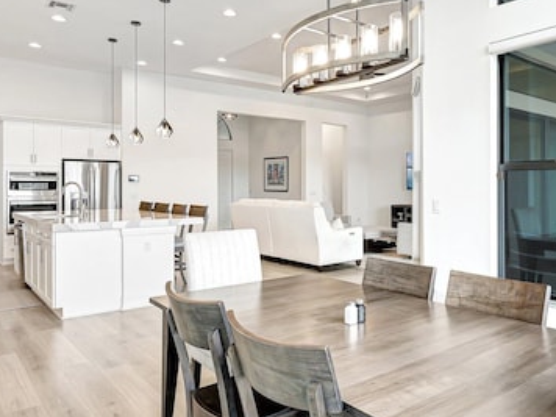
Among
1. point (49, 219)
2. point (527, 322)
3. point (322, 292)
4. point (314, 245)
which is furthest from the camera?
point (314, 245)

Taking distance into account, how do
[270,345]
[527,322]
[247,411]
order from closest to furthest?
[270,345]
[247,411]
[527,322]

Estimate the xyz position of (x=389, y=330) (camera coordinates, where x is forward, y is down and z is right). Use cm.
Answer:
(180, 46, 43)

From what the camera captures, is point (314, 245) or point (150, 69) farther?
point (150, 69)

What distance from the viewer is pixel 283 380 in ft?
4.10

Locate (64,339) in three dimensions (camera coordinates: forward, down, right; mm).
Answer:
(4317, 1049, -1666)

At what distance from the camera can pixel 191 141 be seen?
352 inches

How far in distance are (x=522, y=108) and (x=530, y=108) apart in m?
0.05

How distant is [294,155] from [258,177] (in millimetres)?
1588

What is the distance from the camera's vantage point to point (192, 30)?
6.35 meters

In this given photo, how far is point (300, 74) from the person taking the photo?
2506 mm

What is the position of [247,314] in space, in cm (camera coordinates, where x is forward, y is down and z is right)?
(212, 45, -11)

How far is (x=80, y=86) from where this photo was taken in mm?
8798

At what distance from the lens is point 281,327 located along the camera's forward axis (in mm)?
1911

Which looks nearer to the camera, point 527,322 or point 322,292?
point 527,322

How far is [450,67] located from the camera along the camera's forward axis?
335cm

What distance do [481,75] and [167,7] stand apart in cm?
380

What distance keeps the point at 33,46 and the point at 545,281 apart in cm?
727

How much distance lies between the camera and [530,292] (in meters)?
1.84

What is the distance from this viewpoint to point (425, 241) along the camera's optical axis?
3590mm

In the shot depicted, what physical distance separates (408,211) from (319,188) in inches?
77.3

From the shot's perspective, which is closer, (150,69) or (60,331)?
(60,331)

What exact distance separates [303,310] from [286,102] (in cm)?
816
